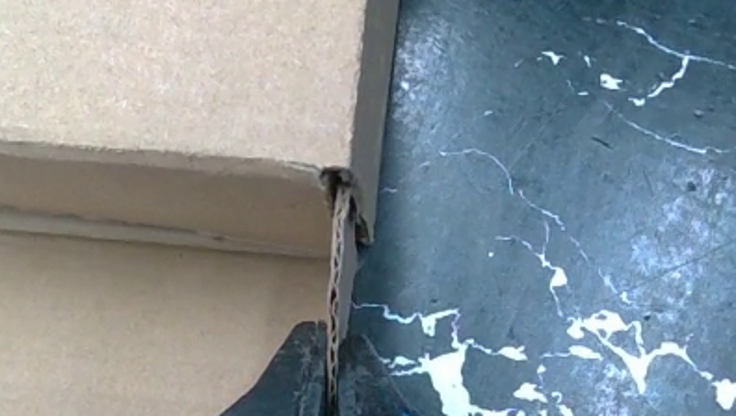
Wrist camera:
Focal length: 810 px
Along the viewing direction, how far away is the point at <456, 41>?
A. 4.4 centimetres B. 8.9 centimetres C. 2.2 centimetres D. 18.0 centimetres
-> D. 18.0 centimetres
Is the point at <134, 182> located more distant from the camera compared to the point at <733, 262>?
A. Yes B. No
-> B. No
Where along the depth axis is the point at <214, 168>, counting from the camera?
A. 23.8 centimetres B. 49.8 centimetres C. 104.5 centimetres D. 11.3 centimetres
-> D. 11.3 centimetres
